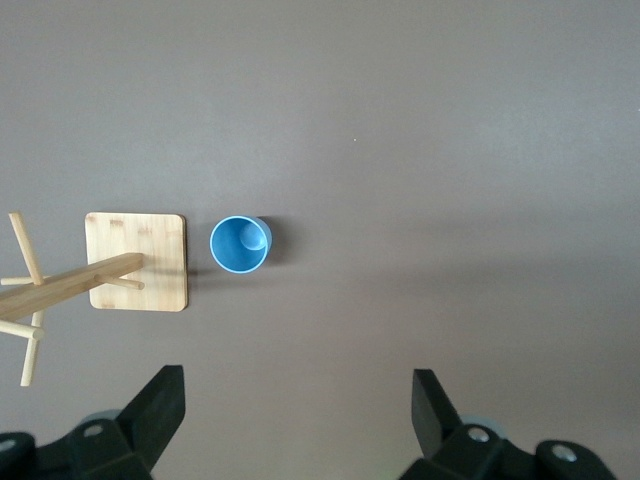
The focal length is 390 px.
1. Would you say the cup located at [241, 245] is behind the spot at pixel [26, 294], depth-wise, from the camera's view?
yes
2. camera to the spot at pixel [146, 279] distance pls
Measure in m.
0.630
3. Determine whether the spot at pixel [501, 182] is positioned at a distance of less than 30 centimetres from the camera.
no
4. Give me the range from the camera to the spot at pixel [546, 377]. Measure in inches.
25.5
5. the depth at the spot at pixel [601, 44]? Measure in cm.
57.3
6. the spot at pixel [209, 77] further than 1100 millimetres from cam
no
